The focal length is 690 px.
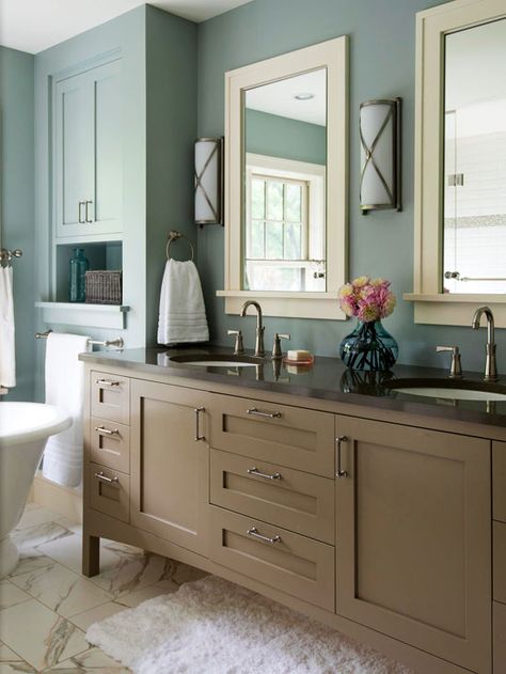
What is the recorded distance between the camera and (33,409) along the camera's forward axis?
3.12 m

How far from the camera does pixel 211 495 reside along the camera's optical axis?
227 cm

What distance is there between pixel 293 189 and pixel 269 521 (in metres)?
1.29

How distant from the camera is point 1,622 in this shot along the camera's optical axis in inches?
95.3

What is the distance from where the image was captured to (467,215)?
225 centimetres

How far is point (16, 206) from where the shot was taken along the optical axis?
11.7 feet

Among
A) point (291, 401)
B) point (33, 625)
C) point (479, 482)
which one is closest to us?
point (479, 482)

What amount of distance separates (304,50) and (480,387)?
1.49 m

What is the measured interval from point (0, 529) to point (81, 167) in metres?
1.73

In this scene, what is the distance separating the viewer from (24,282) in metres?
3.63

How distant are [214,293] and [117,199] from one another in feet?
2.06

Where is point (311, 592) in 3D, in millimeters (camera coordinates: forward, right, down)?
(1974, 167, 732)

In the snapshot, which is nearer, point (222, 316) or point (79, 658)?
point (79, 658)

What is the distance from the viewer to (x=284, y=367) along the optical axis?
2.38 m

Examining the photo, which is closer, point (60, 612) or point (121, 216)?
point (60, 612)

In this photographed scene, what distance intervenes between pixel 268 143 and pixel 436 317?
1.04 meters

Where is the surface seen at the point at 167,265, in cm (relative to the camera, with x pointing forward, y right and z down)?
(301, -38, -31)

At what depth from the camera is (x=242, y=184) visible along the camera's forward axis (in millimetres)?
2961

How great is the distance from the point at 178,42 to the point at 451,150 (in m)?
1.46

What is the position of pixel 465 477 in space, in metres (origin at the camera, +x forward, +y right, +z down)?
(1.61, 0.50, 0.33)

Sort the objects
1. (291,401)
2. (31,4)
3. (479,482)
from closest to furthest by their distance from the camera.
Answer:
(479,482) < (291,401) < (31,4)

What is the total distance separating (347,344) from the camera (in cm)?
233
